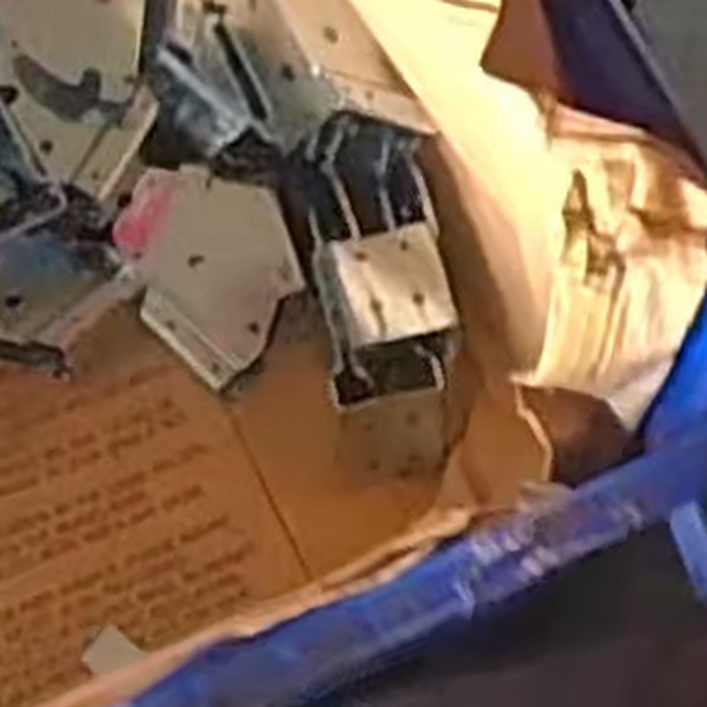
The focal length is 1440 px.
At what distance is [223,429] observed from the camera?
693mm

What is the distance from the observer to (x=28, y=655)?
2.116 feet

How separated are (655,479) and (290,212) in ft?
0.923

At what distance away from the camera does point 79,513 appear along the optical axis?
0.674 metres

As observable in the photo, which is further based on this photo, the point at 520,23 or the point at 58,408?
the point at 58,408

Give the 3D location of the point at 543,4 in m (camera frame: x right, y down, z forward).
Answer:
(0.062, -0.114, 0.483)

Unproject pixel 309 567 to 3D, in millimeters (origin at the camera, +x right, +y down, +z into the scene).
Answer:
(-21, 101, 678)

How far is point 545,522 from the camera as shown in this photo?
44.0cm

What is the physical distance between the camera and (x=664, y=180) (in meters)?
0.465

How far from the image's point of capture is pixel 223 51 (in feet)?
2.132

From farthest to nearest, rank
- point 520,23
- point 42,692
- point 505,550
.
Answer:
1. point 42,692
2. point 520,23
3. point 505,550

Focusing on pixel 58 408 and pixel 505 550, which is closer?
pixel 505 550

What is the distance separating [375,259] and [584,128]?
0.196 m

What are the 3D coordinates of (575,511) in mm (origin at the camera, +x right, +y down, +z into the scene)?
(68, 49, 443)

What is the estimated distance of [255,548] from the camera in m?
0.675

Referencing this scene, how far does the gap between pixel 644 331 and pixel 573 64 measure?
9.1 cm

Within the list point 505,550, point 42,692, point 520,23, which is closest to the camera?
point 505,550

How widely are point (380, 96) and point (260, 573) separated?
0.225 metres

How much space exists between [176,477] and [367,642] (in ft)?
0.905

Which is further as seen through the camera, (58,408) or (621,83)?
(58,408)

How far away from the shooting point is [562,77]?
47.8 cm

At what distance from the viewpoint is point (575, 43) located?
0.489 meters

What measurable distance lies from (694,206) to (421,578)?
0.482 feet
